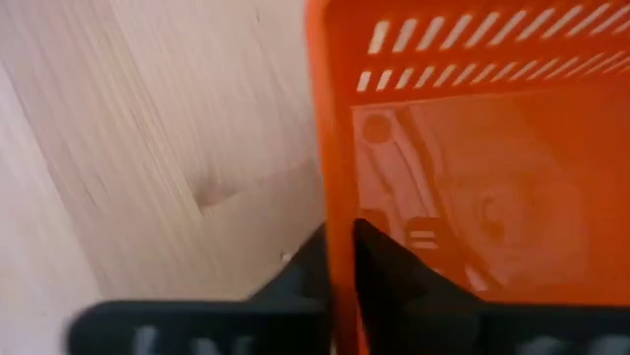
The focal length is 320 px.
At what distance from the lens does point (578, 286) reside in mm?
128

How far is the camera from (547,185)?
0.422 feet

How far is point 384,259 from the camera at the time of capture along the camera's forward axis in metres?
0.073

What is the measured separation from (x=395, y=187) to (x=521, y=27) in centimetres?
6.5

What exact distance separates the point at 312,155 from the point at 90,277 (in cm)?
9.6

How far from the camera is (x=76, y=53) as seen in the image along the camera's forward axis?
0.124 metres

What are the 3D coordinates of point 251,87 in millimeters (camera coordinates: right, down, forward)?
(-24, -36, 125)

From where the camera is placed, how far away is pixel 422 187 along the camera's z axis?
127 millimetres

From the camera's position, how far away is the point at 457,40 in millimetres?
88

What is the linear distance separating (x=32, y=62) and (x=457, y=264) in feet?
0.603

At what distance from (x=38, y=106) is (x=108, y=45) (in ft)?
0.117

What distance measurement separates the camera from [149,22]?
0.411 ft

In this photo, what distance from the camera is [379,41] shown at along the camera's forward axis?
0.086 meters

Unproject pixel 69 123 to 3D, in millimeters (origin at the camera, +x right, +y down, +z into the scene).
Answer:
(-95, -21, 123)

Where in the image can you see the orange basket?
(337,187)
